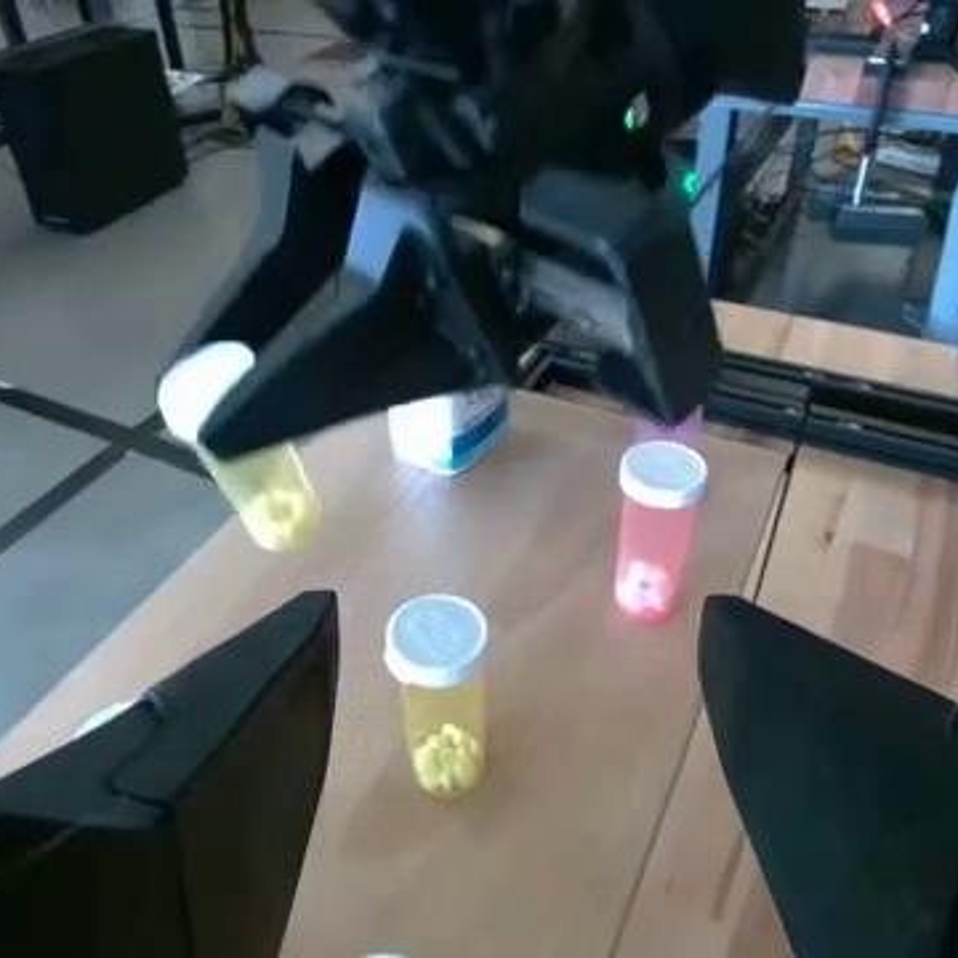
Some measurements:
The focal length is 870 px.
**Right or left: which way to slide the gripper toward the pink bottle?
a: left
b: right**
b

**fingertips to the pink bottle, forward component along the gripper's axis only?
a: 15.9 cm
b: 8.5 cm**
a

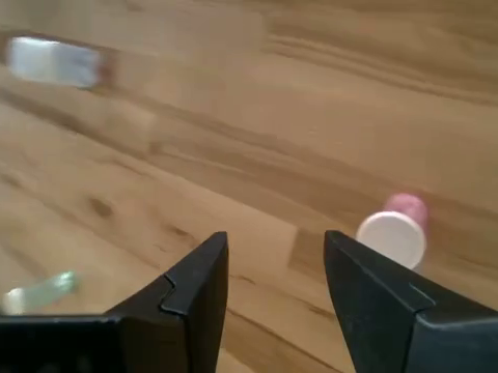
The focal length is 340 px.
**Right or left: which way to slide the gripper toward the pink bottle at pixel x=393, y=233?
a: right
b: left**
a

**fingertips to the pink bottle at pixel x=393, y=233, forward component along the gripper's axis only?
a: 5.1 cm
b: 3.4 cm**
b

